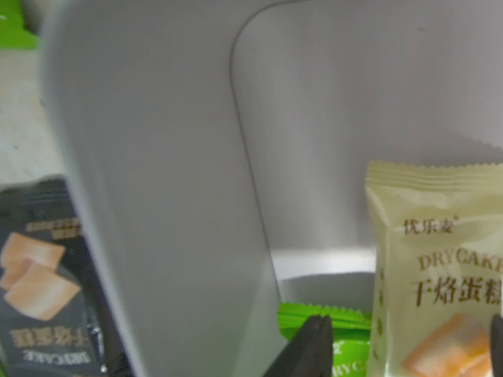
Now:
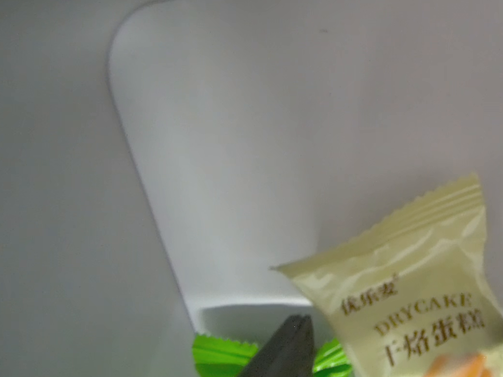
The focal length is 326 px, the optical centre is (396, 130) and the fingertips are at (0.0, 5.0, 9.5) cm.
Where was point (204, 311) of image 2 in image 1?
[289, 281]
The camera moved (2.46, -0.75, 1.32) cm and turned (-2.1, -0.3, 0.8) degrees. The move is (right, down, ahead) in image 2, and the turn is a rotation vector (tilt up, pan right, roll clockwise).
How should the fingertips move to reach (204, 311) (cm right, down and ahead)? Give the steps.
In image 1: (289, 281)
Lens distortion: small
Without the rotation = (289, 281) rotated by (2.1, 0.3, -0.8) degrees = (295, 268)
Parallax in x = 295 - 204 = 91 px
Pixels from centre = 295 - 396 = -101 px
Depth = (focal length × move right - pixels from centre × move ahead) / parallax = (326 × 2.46 - (-101) × 1.32) / 91 = (801.96 - (-133.32)) / 91 = 935.28 / 91 = 10.3 cm
Right of the camera ≈ -6.1 cm
Down from the camera ≈ 5.3 cm
Offset = (right, down, depth) - fingertips = (-6.1, 5.3, 10.3) - (0.0, 5.0, 9.5) = (-6.1, 0.3, 0.8) cm
If I closed now, would that point be between the fingertips? no
